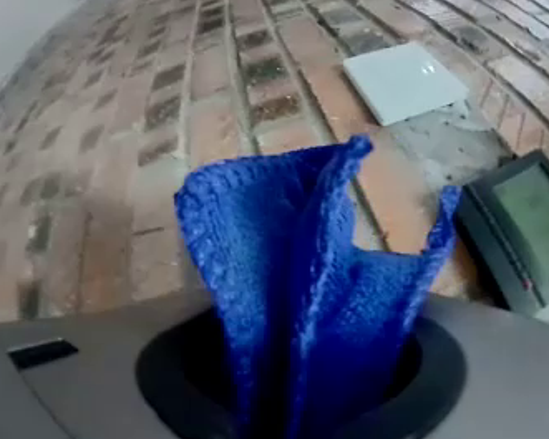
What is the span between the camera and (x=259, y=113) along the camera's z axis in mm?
217

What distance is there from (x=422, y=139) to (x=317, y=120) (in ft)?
0.289

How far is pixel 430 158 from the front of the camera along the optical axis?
0.508 feet

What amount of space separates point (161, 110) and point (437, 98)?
28.7cm

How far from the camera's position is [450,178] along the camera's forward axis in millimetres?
146

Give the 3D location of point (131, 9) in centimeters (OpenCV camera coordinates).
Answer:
(-46.3, -58.9, 54.0)

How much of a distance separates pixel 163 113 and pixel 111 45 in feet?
1.285

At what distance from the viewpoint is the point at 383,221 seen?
0.152 meters

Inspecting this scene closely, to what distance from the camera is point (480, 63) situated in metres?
0.165

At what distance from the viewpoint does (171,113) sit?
0.255 meters

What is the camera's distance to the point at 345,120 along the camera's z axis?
187mm

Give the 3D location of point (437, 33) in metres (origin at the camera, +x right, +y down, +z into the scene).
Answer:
(0.185, -0.206, 0.195)

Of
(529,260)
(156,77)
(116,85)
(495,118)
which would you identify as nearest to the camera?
(529,260)

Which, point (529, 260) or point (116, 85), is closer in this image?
point (529, 260)

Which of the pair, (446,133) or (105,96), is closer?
(446,133)

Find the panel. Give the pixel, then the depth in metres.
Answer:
(536, 226), 0.106 metres

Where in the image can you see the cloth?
(292,267)

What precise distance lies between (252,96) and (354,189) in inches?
5.61

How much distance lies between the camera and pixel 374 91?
17.9cm
